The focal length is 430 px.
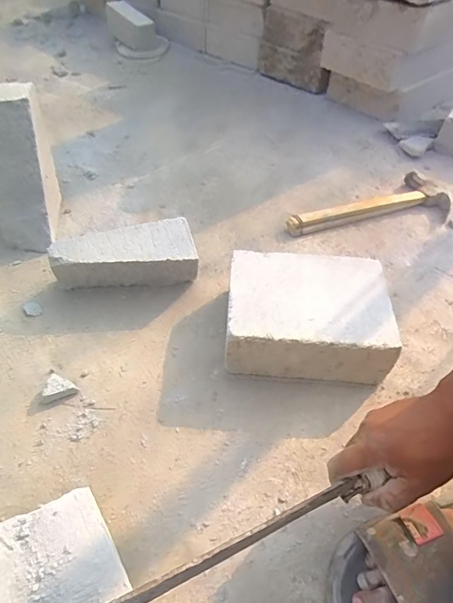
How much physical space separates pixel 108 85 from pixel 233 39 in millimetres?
412

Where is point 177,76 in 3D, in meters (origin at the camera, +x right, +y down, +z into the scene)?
(-0.147, -0.654, 1.295)

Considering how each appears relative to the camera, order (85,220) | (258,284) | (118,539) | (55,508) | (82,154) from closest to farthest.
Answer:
(55,508) → (118,539) → (258,284) → (85,220) → (82,154)

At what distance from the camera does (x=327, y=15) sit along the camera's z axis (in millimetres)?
1044

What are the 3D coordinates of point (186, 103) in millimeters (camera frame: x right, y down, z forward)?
(-111, -535, 1198)

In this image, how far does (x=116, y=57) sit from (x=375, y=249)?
1116 mm

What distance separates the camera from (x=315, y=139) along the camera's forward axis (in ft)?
3.327

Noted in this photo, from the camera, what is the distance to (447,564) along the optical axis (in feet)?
1.159

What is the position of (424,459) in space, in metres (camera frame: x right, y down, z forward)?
(0.162, 0.131, 0.354)

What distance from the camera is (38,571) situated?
313 mm

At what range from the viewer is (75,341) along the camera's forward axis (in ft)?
1.887

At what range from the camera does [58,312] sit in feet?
2.013

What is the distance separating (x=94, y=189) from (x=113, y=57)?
2.610ft

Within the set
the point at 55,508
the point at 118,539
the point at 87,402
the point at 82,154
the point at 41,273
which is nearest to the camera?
the point at 55,508

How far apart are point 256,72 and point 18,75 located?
2.392 feet

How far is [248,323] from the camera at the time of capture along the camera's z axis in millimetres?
507

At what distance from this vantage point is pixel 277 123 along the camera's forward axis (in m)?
1.087

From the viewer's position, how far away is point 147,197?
825 millimetres

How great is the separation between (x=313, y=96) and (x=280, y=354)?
929 millimetres

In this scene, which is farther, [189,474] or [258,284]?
[258,284]

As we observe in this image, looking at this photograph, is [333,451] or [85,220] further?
[85,220]

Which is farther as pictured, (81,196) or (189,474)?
(81,196)

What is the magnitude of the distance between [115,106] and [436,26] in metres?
0.744
